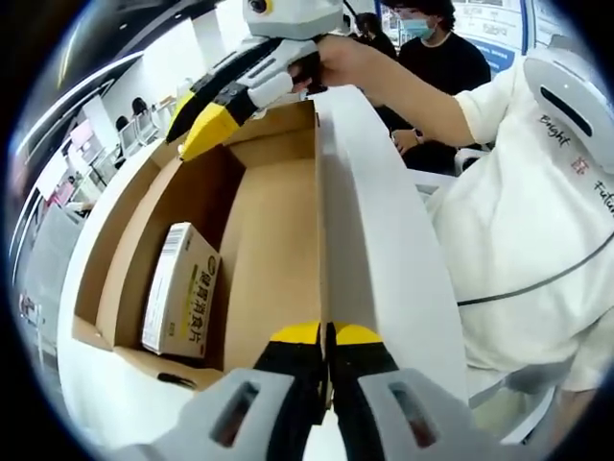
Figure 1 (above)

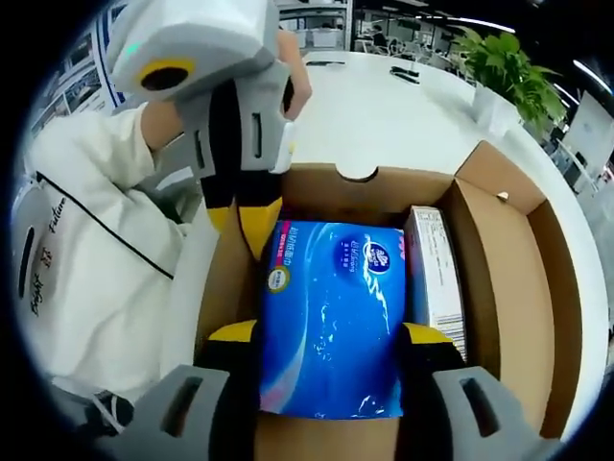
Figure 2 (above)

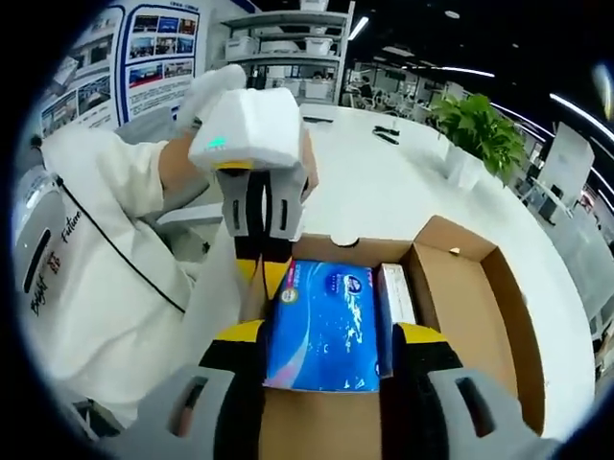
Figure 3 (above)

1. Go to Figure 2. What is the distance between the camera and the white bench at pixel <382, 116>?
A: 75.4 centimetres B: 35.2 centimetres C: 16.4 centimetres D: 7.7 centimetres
B
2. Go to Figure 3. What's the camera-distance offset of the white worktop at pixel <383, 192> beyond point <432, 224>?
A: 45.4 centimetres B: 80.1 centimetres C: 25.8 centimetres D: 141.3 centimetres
C
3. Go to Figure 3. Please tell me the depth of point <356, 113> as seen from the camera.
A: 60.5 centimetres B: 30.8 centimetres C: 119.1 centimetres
C
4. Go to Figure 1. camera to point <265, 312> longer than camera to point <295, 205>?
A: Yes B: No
B
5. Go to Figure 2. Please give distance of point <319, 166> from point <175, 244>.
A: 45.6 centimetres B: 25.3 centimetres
B
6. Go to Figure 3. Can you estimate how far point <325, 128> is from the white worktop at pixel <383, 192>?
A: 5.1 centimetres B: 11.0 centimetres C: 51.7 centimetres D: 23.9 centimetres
C
